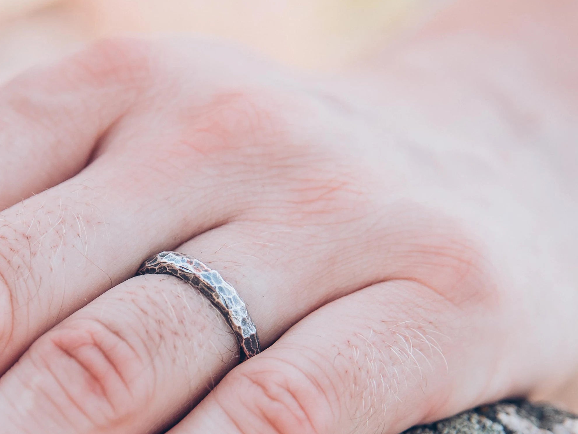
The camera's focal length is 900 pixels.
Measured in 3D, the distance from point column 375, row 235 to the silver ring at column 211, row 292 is 0.031 metres.
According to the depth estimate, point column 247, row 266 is 0.135 metres from the camera.
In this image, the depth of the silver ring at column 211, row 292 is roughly 0.129 metres.
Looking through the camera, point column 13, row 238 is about 0.131 metres away.
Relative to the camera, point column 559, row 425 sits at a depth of 0.144 metres.
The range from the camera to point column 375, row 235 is 0.142 metres.
